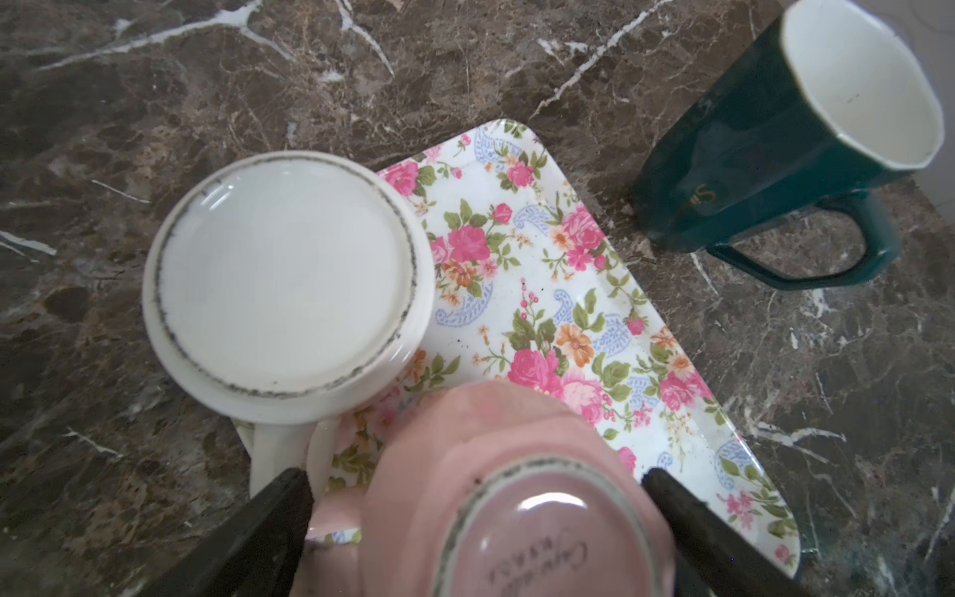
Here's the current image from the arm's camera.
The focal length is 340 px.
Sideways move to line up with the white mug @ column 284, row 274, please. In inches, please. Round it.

left: 2

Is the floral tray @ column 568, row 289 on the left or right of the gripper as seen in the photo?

right

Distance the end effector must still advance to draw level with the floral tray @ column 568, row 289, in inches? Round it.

5

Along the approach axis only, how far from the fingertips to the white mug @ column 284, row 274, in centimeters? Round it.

3

